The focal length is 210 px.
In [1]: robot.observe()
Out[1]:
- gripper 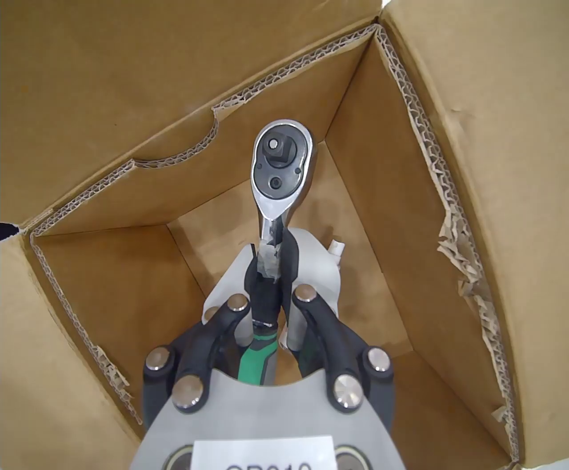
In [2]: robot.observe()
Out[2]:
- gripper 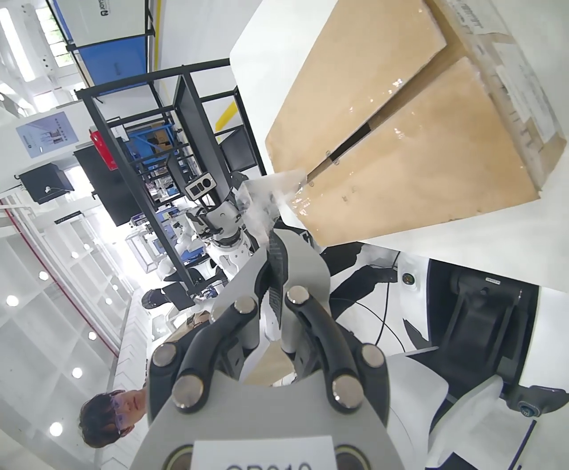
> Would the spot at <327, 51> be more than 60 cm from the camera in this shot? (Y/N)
N
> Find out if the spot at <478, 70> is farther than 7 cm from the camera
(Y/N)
Y
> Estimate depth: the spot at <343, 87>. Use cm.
It's roughly 23.6 cm from the lens.
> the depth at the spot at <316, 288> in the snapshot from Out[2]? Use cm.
About 8.9 cm.
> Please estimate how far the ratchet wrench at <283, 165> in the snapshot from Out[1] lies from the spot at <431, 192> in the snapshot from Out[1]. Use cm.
I'd say 8.1 cm.
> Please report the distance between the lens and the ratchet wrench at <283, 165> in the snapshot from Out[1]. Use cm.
Depth: 11.0 cm.
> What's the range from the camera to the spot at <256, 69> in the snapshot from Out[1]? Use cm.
It's about 9.7 cm away.
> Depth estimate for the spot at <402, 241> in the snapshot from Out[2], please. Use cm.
Close to 46.2 cm.
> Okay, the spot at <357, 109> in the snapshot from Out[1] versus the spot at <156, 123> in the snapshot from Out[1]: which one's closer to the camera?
The spot at <156, 123> in the snapshot from Out[1] is closest.
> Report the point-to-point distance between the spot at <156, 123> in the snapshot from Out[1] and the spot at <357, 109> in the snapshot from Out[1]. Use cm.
I get 12.6 cm.
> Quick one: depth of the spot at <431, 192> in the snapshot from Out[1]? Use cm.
11.1 cm from the camera.
